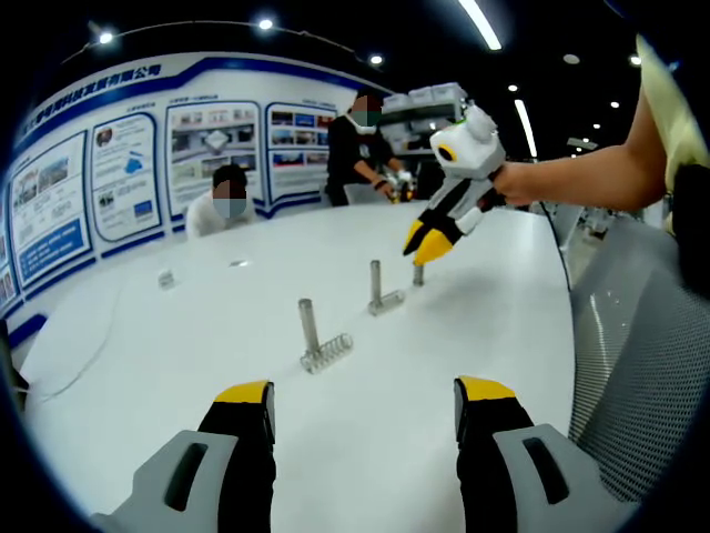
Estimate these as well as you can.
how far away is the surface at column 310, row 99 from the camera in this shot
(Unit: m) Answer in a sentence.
The camera sees the surface at column 310, row 99 at a depth of 2.114 meters.

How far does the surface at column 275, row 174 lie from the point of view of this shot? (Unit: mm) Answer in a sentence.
The depth of the surface at column 275, row 174 is 2177 millimeters.

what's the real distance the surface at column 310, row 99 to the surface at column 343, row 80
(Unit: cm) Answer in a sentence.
Between the surface at column 310, row 99 and the surface at column 343, row 80, the distance is 65.3 centimeters.

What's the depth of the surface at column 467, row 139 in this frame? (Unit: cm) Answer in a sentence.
The distance between the lens and the surface at column 467, row 139 is 21.0 centimeters.

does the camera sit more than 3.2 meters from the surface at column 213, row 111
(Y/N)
N

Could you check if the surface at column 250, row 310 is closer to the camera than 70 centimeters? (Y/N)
Y

